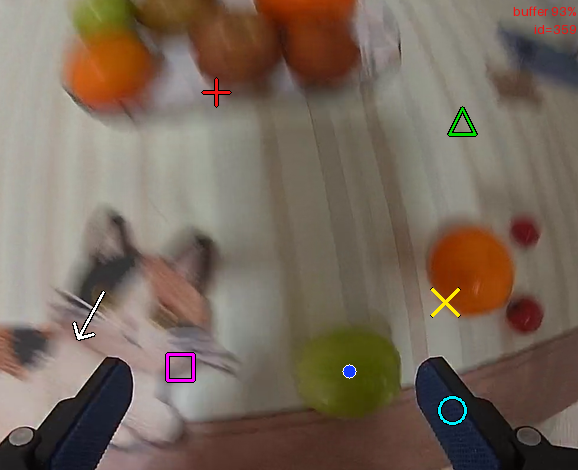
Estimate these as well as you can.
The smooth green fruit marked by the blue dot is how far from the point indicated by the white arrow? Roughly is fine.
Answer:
Approximately 18 cm
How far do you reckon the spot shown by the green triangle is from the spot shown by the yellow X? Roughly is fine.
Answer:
Approximately 16 cm
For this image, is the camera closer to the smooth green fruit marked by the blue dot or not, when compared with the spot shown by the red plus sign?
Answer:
Yes
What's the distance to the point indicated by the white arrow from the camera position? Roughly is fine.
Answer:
Approximately 21 cm
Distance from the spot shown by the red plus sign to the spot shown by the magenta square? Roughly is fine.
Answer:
Approximately 19 cm
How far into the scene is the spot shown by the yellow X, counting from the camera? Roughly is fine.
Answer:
Approximately 22 cm
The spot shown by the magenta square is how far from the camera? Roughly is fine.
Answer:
Approximately 21 cm
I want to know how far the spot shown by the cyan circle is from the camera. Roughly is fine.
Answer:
Approximately 8 cm
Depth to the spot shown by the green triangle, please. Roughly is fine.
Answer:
Approximately 28 cm
